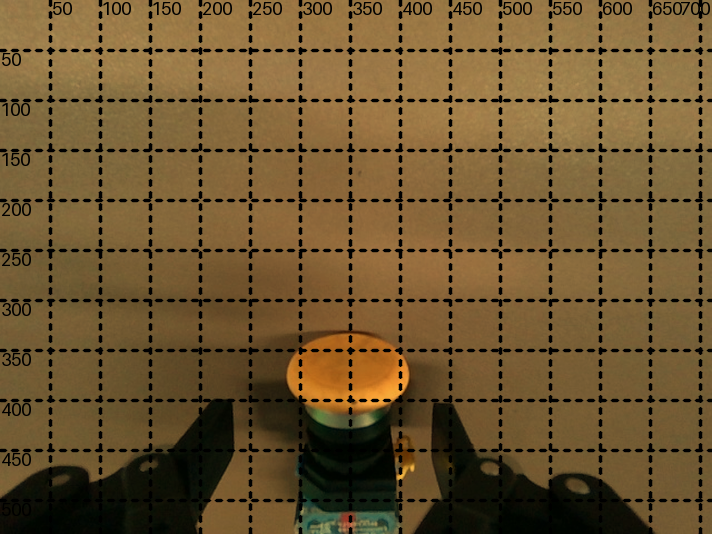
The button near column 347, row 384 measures 4 cm across.
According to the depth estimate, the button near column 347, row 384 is 13 cm from the camera.
